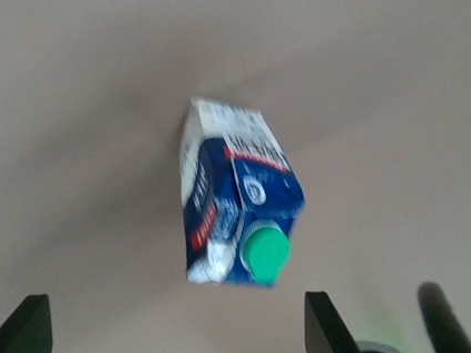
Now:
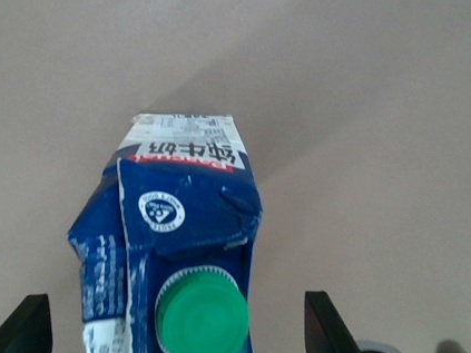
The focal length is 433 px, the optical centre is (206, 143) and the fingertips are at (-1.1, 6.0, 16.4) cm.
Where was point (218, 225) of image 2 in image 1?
[282, 205]
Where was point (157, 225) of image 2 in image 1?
[253, 200]
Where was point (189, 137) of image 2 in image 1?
[244, 133]
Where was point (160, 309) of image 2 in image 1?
[250, 243]
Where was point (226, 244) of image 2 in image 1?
[285, 216]
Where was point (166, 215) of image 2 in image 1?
[256, 195]
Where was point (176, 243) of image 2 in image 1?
[263, 211]
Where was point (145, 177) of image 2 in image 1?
[244, 169]
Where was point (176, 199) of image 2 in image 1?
[260, 186]
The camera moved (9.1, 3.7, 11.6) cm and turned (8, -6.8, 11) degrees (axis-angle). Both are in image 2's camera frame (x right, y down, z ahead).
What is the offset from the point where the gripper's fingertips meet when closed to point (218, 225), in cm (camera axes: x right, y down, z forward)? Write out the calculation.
Same point in image 1: (282, 205)
Lens distortion: small
With the camera's turn undone = (282, 205) rotated by (-8, 6.8, -11) degrees = (356, 249)
Shift in x = 356 - 218 = 138 px
Pixels from centre = 356 - 206 = 150 px
Depth = (focal length * move right - pixels from centre * move ahead) / shift = (433 * 9.1 - 150 * 11.6) / 138 = (3940.3 - 1740) / 138 = 2200.3 / 138 = 15.9 cm
Right of the camera = (x - centre x) * depth / focal length = (218 - 206) * 15.9 / 433 = 0.4 cm
Down from the camera = (y - centre y) * depth / focal length = (225 - 143) * 15.9 / 433 = 3.0 cm
From the fingertips = (right, down, depth) - fingertips = (0.4, 3.0, 15.9) - (-1.1, 6.0, 16.4) = (1.5, -3.0, -0.5) cm
Would the fingertips close on that exact spot? no
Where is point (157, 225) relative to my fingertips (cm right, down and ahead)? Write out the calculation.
Same point in image 1: (253, 200)
Lens distortion: small
With the camera's turn undone = (253, 200) rotated by (-8, 6.8, -11) degrees = (324, 249)
Shift in x = 324 - 157 = 167 px
Pixels from centre = 324 - 206 = 118 px
Depth = (focal length * move right - pixels from centre * move ahead) / shift = (433 * 9.1 - 118 * 11.6) / 167 = (3940.3 - 1368.8) / 167 = 2571.5 / 167 = 15.4 cm
Right of the camera = (x - centre x) * depth / focal length = (157 - 206) * 15.4 / 433 = -1.7 cm
Down from the camera = (y - centre y) * depth / focal length = (225 - 143) * 15.4 / 433 = 2.9 cm
From the fingertips = (right, down, depth) - fingertips = (-1.7, 2.9, 15.4) - (-1.1, 6.0, 16.4) = (-0.6, -3.1, -1.0) cm
Would the fingertips close on that exact spot? no
